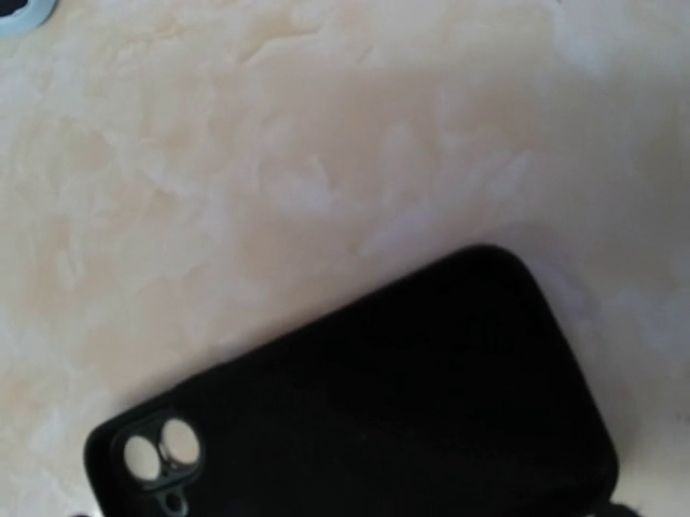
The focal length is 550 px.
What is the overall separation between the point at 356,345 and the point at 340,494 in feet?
0.14

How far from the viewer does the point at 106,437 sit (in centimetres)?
17.0

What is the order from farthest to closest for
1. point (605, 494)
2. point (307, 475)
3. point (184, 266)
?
1. point (184, 266)
2. point (307, 475)
3. point (605, 494)

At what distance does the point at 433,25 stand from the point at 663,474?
140 mm

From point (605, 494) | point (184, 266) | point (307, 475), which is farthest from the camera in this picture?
point (184, 266)

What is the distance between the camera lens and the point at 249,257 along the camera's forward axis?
0.17m

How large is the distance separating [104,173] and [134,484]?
0.352 ft

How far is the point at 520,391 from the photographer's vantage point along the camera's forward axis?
0.13m

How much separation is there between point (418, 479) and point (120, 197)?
132 mm

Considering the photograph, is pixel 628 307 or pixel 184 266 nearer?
pixel 628 307

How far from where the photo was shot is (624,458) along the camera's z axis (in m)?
0.13

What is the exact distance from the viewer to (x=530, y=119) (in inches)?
5.65

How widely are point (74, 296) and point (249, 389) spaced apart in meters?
0.08

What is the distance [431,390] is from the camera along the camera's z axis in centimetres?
14.0

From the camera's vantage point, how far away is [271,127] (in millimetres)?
166

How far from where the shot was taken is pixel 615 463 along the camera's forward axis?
123 mm

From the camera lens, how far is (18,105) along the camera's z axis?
0.20 meters

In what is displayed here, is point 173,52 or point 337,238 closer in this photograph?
point 337,238

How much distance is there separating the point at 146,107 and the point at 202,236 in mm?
52

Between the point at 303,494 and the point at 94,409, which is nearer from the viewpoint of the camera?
the point at 303,494

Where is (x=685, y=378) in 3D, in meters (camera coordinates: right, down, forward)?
(0.090, 0.031, 0.127)

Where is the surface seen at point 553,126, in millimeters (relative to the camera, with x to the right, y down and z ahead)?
(58, -36, 141)

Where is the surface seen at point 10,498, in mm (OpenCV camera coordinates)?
(-131, 96, 189)
